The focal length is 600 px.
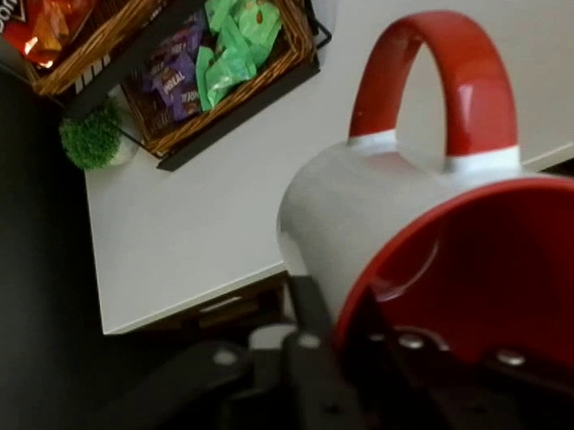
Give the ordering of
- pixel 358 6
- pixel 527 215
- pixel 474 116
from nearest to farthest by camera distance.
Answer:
pixel 474 116 < pixel 527 215 < pixel 358 6

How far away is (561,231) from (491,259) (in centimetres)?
3.2

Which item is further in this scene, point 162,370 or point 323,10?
point 323,10

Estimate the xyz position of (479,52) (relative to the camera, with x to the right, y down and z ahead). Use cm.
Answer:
(4.5, -3.9, 15.1)

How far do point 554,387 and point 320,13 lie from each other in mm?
636

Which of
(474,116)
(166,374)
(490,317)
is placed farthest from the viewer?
(490,317)

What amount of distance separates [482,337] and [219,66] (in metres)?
0.593

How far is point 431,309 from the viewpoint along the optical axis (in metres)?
0.222

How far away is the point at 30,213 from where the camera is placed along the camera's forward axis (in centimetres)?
100.5

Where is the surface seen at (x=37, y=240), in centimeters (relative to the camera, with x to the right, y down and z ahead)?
(-43.3, 4.4, 99.4)

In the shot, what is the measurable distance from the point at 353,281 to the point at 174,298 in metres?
0.709

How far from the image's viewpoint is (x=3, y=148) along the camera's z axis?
1.020 metres

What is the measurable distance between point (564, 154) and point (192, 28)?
476 millimetres

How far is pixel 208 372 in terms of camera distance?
0.115m

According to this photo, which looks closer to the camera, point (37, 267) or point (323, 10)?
point (323, 10)

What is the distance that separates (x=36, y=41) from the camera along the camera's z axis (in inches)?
28.01

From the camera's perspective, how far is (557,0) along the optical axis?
539 millimetres

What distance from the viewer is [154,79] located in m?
0.830

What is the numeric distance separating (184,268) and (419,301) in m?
0.620

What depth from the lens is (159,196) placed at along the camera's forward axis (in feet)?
2.822

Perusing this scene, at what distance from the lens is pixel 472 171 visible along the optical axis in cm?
14.9

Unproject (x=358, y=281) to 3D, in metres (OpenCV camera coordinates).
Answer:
(0.016, 0.016, 0.141)

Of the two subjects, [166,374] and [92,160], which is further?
[92,160]
